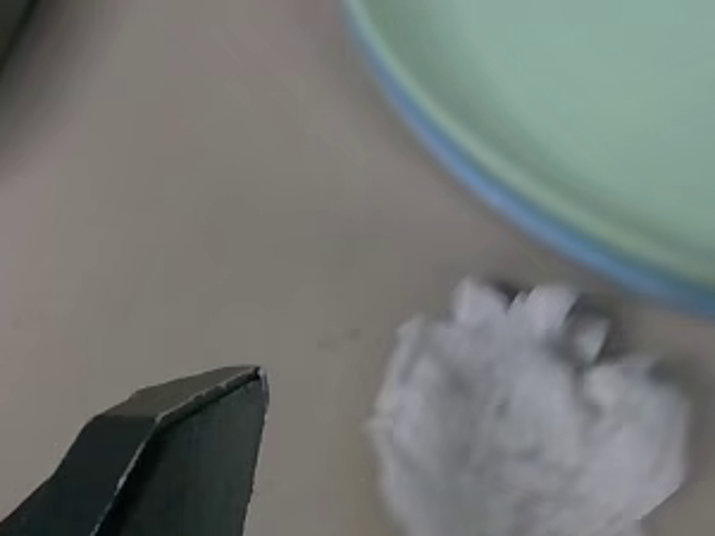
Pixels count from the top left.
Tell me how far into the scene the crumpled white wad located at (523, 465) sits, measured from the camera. 14.2 centimeters
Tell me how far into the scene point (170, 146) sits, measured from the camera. 18.8 centimeters
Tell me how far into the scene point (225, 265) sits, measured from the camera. 17.5 centimeters
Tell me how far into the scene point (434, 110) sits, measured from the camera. 15.3 centimeters
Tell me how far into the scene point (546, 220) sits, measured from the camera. 14.8 centimeters
